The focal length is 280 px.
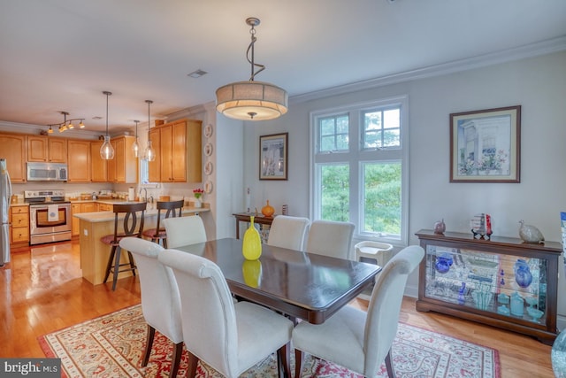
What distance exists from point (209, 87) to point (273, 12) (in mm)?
1893

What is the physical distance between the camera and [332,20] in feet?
7.18

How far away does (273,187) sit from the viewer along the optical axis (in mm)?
4559

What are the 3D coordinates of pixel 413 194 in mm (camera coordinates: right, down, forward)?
(1523, 62, 3326)

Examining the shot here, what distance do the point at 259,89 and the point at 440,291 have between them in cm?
274

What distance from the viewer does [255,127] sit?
15.8 feet

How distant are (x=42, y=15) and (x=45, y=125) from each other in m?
5.32

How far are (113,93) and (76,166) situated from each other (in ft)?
12.6

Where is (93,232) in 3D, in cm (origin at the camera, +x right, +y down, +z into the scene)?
(-254, 58, 381)

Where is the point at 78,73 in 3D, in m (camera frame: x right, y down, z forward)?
(-2.31, -1.30, 3.22)

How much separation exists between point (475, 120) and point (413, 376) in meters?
2.47

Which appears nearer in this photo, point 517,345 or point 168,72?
point 517,345

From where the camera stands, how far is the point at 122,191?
7188 mm

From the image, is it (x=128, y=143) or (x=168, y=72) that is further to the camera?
(x=128, y=143)

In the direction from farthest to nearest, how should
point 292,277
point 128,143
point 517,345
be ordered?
point 128,143
point 517,345
point 292,277

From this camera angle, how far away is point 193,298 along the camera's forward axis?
1519 mm

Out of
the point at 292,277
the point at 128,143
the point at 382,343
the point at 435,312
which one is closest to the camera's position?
the point at 382,343

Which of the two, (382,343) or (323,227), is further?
(323,227)

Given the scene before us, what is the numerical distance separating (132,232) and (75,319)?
1.20 m

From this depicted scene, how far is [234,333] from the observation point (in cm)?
148

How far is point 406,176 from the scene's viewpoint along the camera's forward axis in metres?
3.36

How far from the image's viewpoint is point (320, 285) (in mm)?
1763

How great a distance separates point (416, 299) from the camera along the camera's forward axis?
331 centimetres
